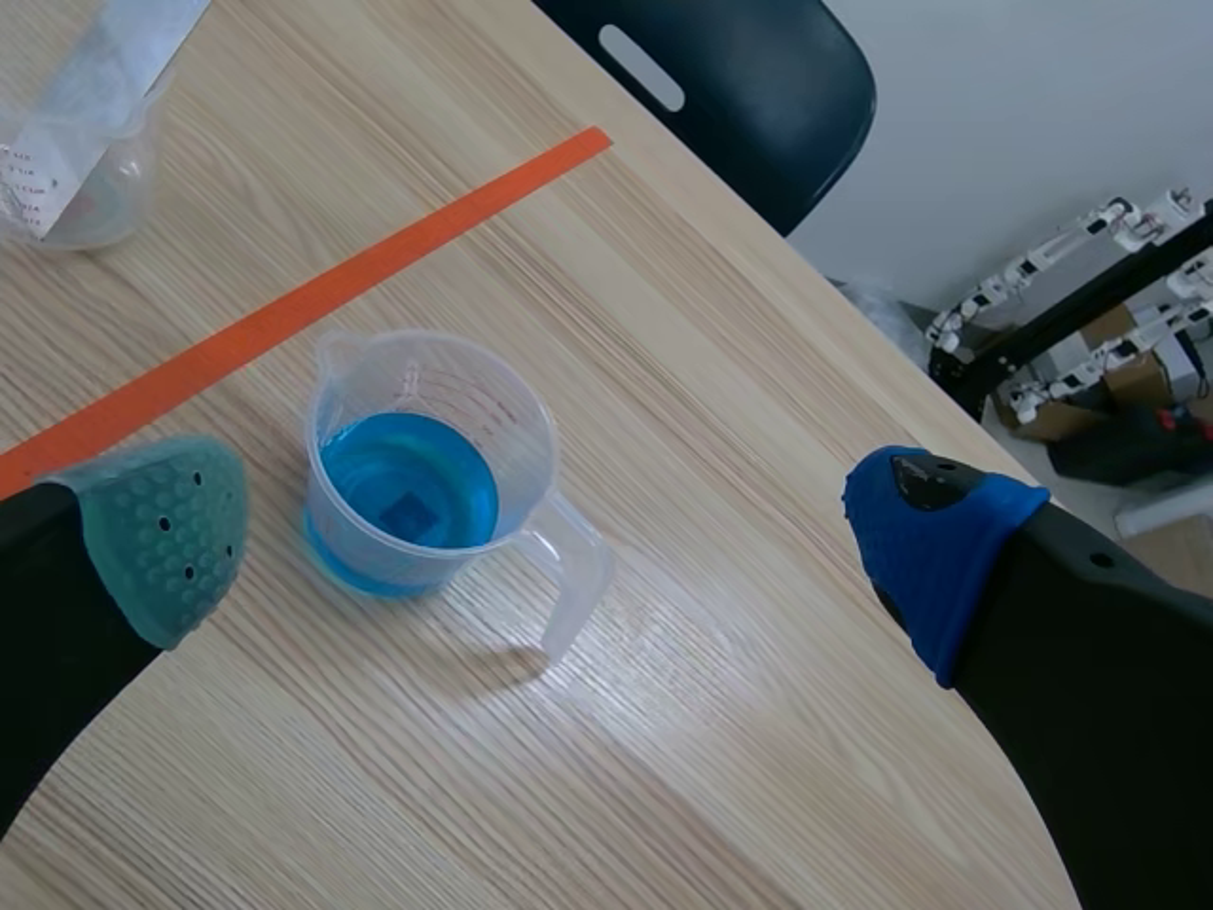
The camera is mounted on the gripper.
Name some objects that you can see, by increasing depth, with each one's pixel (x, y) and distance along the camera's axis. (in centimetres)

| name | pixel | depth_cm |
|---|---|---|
| white paper strip | [108, 72] | 29.9 |
| orange tape strip | [101, 425] | 30.3 |
| clear plastic measuring cup | [455, 382] | 31.0 |
| clear plastic measuring cup | [114, 201] | 32.6 |
| dark blue chair | [781, 99] | 66.0 |
| cardboard box | [1143, 380] | 183.1 |

